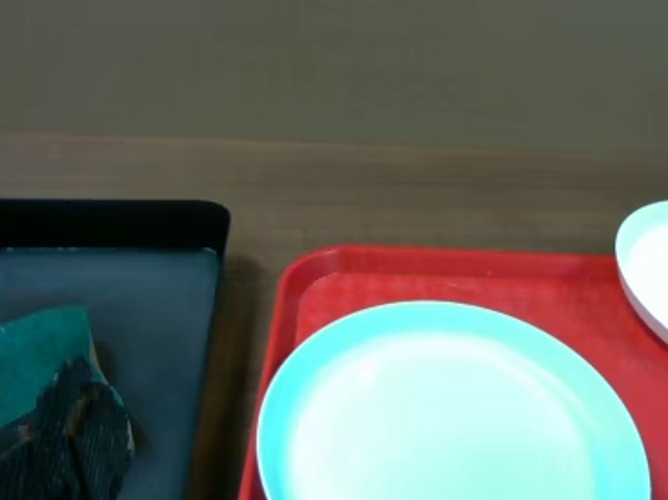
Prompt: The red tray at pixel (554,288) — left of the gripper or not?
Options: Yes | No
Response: No

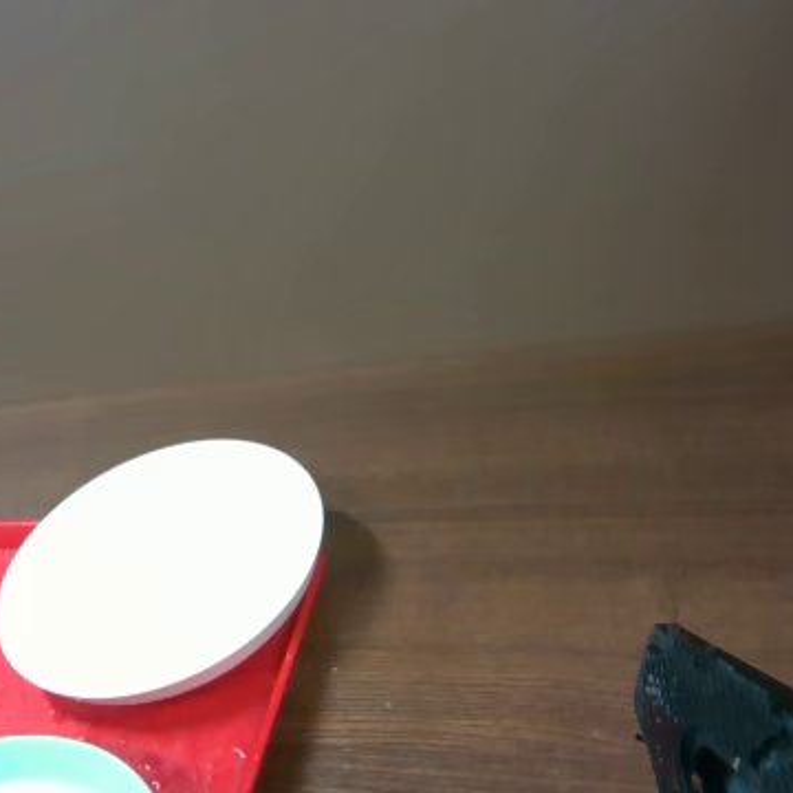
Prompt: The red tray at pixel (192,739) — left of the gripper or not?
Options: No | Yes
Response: Yes

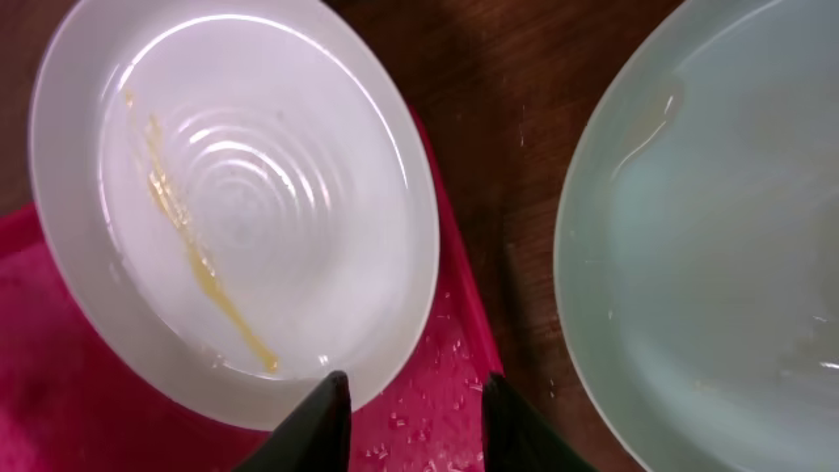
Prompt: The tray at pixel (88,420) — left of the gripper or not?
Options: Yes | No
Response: Yes

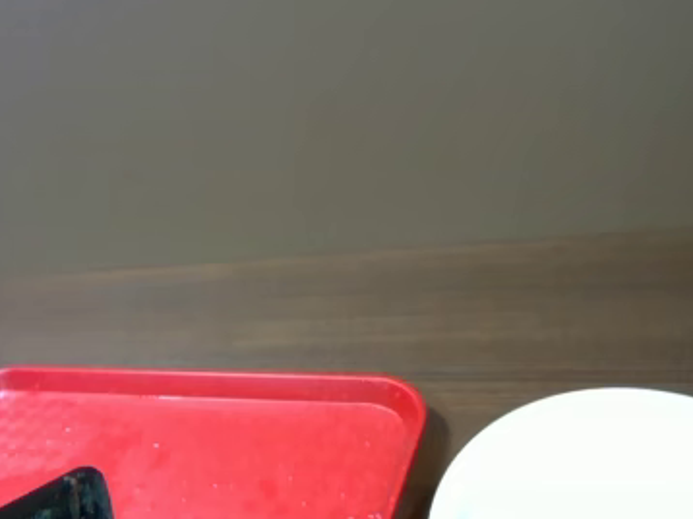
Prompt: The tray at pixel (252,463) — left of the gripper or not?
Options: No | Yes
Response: Yes

